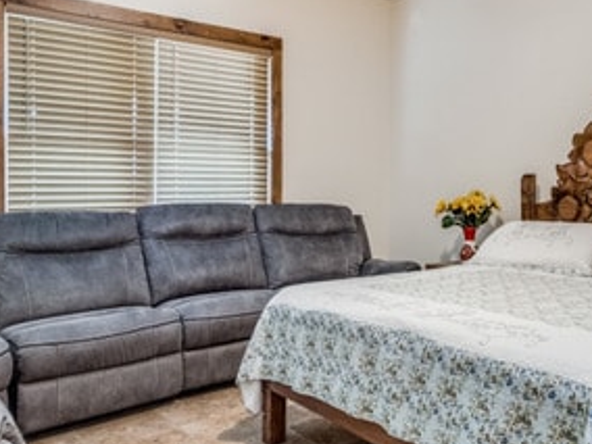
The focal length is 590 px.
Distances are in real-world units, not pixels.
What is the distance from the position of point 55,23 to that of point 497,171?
310 centimetres

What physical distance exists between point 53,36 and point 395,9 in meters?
2.75

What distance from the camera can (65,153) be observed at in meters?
4.15

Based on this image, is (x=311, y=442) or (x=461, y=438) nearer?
(x=461, y=438)

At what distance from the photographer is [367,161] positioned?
5.24m

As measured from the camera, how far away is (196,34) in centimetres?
444

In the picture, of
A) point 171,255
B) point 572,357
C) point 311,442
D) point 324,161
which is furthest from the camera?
point 324,161

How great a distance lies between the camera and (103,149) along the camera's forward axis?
429cm

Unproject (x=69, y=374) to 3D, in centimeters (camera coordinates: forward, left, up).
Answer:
(317, 104, -73)

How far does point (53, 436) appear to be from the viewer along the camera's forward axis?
3186 millimetres

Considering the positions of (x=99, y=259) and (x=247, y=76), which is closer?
(x=99, y=259)

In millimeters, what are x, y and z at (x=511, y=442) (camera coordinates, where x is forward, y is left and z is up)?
(1479, -574, -585)

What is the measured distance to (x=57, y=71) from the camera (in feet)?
13.4

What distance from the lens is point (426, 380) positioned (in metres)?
1.81

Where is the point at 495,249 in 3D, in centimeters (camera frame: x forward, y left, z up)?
(337, -121, -16)

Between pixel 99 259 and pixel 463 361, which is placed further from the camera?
pixel 99 259

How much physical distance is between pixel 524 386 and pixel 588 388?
0.65 ft

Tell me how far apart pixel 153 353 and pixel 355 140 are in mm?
2608

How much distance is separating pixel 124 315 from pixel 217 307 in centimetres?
50

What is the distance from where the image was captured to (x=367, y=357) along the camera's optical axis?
2100 mm

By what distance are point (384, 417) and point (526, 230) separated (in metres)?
1.81

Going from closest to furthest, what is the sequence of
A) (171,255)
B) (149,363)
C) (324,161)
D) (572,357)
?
1. (572,357)
2. (149,363)
3. (171,255)
4. (324,161)

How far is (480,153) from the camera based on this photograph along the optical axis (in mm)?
4351
